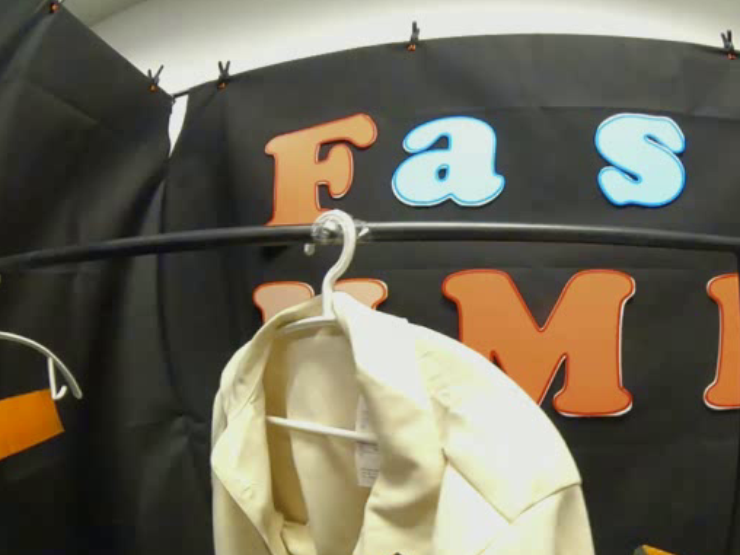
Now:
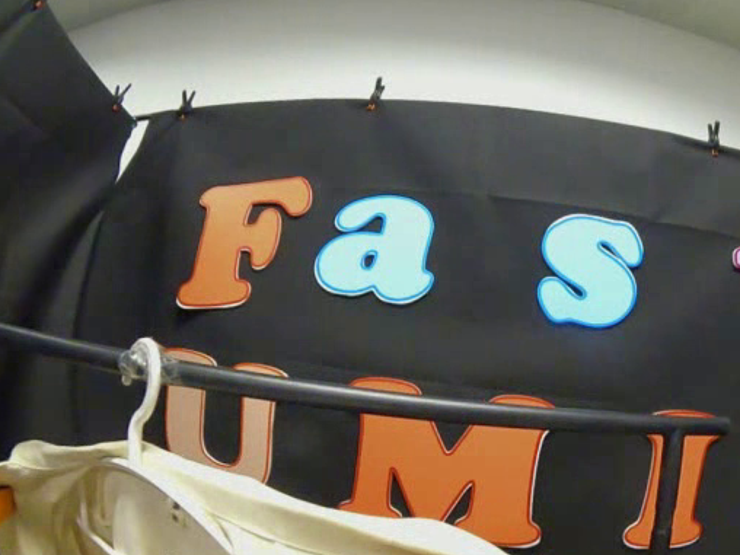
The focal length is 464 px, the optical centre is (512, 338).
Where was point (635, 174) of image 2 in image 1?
[666, 78]
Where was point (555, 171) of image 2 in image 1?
[594, 81]
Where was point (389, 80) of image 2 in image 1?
[423, 23]
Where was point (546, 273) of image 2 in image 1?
[604, 164]
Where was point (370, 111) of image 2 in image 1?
[412, 50]
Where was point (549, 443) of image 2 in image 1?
[628, 313]
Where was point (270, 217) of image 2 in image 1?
[339, 152]
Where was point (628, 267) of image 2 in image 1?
[674, 153]
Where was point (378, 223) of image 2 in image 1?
[444, 141]
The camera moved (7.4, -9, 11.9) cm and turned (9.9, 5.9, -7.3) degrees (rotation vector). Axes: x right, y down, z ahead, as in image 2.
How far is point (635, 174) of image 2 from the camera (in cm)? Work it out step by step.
In image 1: (666, 78)
Lens distortion: too large to triangulate
Depth ≈ 97.6 cm
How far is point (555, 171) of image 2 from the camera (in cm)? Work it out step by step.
In image 1: (594, 81)
Lens distortion: too large to triangulate
Depth ≈ 96.2 cm
